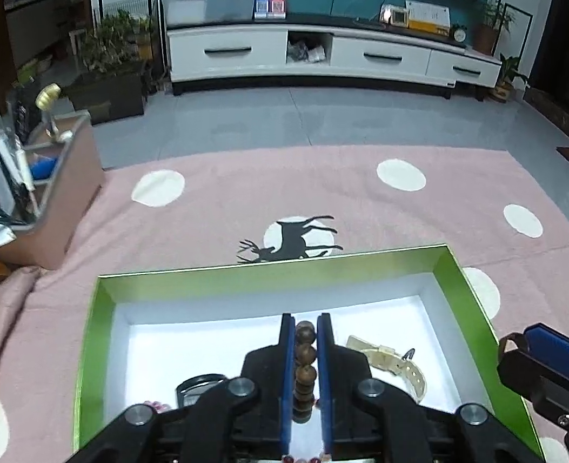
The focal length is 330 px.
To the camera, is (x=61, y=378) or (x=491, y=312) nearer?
(x=61, y=378)

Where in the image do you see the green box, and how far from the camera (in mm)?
(249, 333), 267 mm

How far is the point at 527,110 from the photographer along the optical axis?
6.607 feet

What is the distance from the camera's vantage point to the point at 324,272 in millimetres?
245

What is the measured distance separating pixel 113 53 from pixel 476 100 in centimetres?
233.5

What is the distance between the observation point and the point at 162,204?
379mm

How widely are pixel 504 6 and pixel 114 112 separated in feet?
8.562

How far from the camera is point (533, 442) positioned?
133mm

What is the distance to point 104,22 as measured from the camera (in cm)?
131.1

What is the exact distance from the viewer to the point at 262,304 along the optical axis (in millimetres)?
263

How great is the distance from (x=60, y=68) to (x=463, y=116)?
339.3cm

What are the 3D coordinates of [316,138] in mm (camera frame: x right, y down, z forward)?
(136, -396, 1376)

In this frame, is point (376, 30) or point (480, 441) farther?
point (376, 30)

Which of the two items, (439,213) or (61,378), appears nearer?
(61,378)

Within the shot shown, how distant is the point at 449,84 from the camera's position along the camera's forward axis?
5.776 feet

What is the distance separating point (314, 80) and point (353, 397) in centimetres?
187.6

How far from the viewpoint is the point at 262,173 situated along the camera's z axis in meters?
0.424

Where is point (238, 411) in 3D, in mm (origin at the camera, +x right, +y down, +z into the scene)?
(-12, 44, 73)
